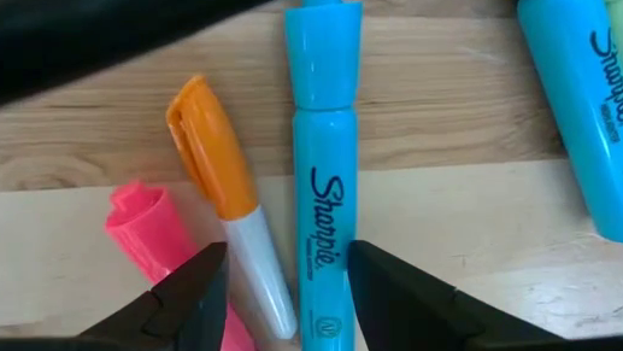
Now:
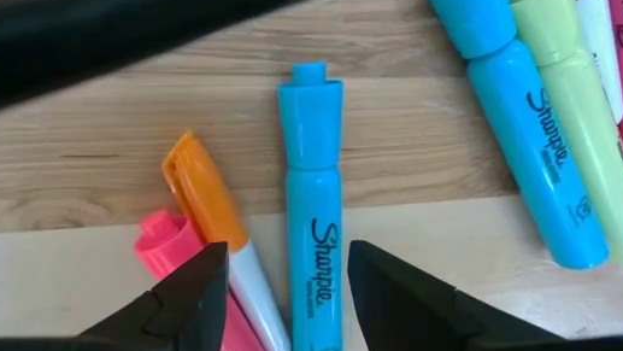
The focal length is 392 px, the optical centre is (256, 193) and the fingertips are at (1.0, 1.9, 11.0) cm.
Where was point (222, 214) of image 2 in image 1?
[229, 172]
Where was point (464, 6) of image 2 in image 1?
out of view
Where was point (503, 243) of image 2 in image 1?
[540, 212]
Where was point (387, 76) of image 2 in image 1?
[421, 16]
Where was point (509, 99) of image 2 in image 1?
[567, 41]
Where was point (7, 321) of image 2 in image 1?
out of view
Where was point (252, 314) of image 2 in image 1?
[259, 289]
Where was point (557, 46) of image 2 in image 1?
out of view
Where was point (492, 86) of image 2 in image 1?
[547, 25]
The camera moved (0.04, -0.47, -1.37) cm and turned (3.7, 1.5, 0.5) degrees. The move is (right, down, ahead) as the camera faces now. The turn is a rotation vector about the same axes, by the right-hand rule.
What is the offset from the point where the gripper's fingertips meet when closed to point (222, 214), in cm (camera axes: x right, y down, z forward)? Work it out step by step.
Same point in image 1: (229, 172)
Lens distortion: small
Corrected for the turn = (229, 172) rotated by (-3.7, -1.5, -0.5) degrees = (219, 198)
Disparity in y = 198 - 214 = -16 px
Pixels from centre = 198 - 193 = 5 px
Depth = (focal length × move down - pixels from centre × move ahead) / disparity = (392 × (-0.47) - 5 × (-1.37)) / (-16) = (-184.24 - (-6.85)) / (-16) = -177.39 / (-16) = 11.1 cm
Right of the camera = (x - centre x) × depth / focal length = (222 - 256) × 11.1 / 392 = -1.0 cm
Down from the camera = (y - centre y) × depth / focal length = (214 - 193) × 11.1 / 392 = 0.6 cm
From the fingertips = (right, down, depth) - fingertips = (-1.0, 0.6, 11.1) - (1.0, 1.9, 11.0) = (-2.0, -1.3, 0.1) cm
Between the fingers? maybe
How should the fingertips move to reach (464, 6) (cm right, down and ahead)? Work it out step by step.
Same point in image 1: out of view, so can't triangulate
Depth ≈ 10.6 cm
Right of the camera = (x - centre x) × depth / focal length = (464 - 256) × 10.6 / 392 = 5.6 cm
Down from the camera = (y - centre y) × depth / focal length = (6 - 193) × 10.6 / 392 = -5.1 cm
From the fingertips = (right, down, depth) - fingertips = (5.6, -5.1, 10.6) - (1.0, 1.9, 11.0) = (4.6, -7.0, -0.4) cm
Between the fingers? no
